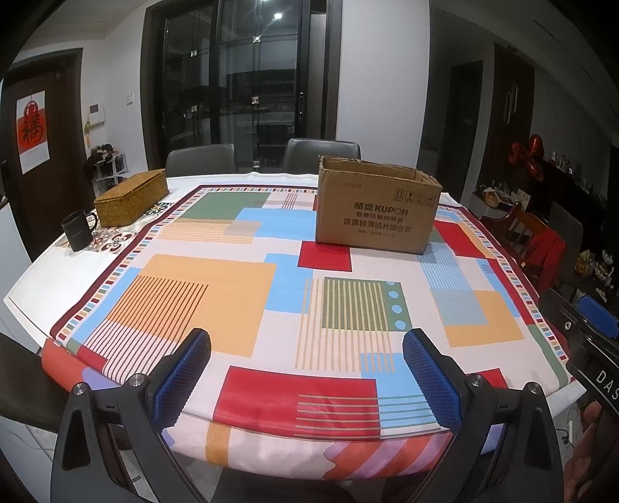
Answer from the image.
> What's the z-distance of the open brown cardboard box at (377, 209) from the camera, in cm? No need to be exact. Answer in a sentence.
From the lens, the open brown cardboard box at (377, 209) is about 42 cm away.
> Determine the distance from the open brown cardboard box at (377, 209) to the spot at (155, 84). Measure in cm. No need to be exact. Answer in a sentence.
Between the open brown cardboard box at (377, 209) and the spot at (155, 84), the distance is 216 cm.
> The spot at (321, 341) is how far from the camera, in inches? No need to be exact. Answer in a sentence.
The spot at (321, 341) lies at roughly 12 in from the camera.
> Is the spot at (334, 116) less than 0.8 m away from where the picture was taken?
no
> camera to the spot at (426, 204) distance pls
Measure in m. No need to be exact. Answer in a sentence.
The z-distance from the camera to the spot at (426, 204) is 0.39 m.
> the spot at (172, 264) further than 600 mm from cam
no
